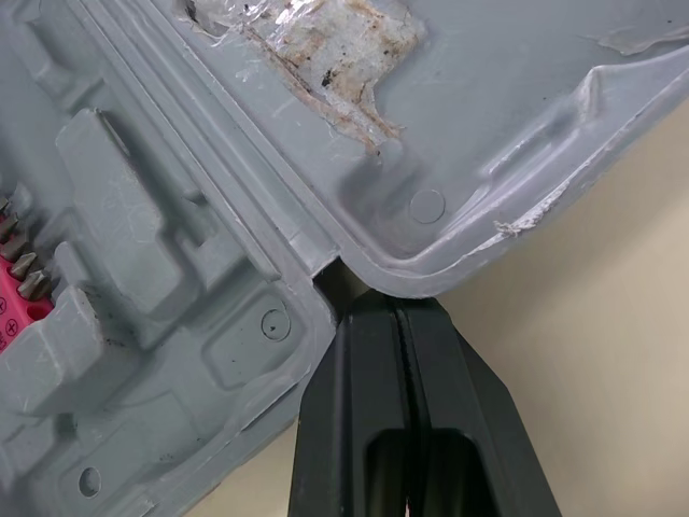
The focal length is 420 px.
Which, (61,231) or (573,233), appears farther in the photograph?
(61,231)

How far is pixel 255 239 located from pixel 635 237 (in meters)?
0.081

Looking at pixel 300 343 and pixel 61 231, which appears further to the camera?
pixel 61 231

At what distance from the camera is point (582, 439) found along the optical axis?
87 mm

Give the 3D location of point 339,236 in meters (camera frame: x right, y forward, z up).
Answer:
(-0.002, 0.088, 0.004)

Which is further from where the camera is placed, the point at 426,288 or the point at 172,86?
the point at 172,86

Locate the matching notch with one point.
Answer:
[335, 282]

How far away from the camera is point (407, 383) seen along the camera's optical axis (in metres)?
0.065

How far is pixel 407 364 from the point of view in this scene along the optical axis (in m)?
0.067

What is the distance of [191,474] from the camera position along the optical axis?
0.100 metres

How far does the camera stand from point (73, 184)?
12.3 cm

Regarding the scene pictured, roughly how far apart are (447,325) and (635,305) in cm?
4.6

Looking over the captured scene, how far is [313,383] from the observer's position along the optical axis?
6.7 centimetres

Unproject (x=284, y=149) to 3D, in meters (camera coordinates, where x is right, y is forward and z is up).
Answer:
(-0.014, 0.093, 0.024)

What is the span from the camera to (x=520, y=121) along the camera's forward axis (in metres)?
0.091

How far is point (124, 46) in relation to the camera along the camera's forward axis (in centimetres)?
11.1

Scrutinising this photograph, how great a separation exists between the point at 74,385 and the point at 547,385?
113 millimetres

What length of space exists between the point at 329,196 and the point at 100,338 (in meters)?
0.068
